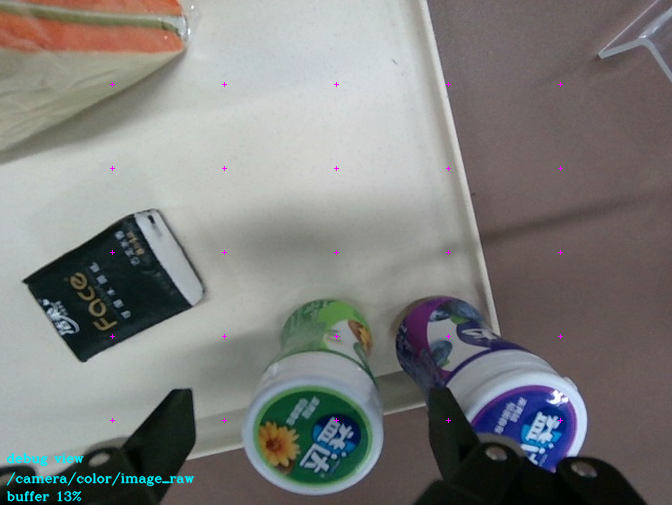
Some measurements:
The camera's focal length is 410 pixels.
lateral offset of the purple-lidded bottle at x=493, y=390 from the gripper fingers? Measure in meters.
right 0.060 m
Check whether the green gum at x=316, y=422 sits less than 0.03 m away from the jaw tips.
yes
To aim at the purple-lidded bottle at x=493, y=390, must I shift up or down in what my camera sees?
up
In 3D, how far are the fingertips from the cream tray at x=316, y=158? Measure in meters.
about 0.117 m
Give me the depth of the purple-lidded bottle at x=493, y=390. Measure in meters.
about 0.133 m
